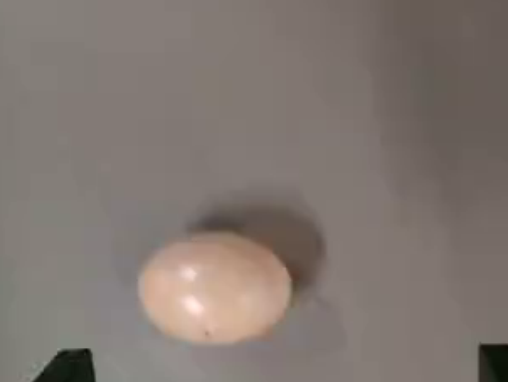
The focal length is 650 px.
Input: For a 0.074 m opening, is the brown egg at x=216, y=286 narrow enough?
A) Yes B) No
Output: A) Yes
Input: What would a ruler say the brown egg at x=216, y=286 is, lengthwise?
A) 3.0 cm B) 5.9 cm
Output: B) 5.9 cm
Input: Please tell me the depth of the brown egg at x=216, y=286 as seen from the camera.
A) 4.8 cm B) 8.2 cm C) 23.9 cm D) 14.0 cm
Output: C) 23.9 cm
